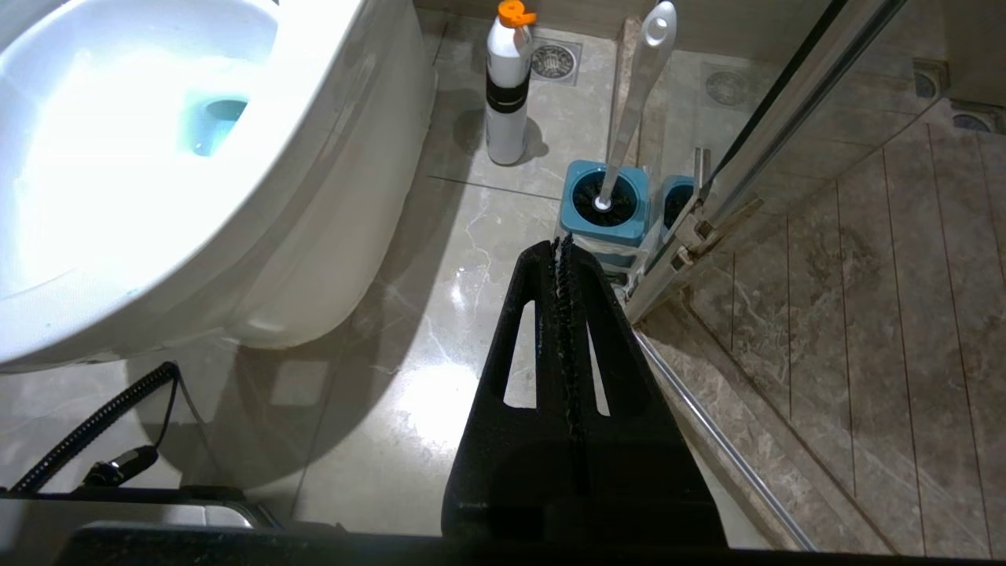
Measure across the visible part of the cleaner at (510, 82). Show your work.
True size ≈ 5.6 cm
Opposite edges: (487, 80), (528, 84)
Apparent size = sqrt((528 - 487)^2 + (84 - 80)^2) = 41 px
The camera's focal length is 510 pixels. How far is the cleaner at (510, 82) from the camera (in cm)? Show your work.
Distance from the camera = focal length * true size / apparent size = 510 * 5.6 / 41 = 69.7 cm
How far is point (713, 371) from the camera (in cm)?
65.5
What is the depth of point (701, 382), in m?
0.65
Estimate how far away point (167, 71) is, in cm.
54.8
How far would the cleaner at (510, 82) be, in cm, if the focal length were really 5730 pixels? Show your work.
Distance from the camera = focal length * true size / apparent size = 5730 * 5.6 / 41 = 782.6 cm
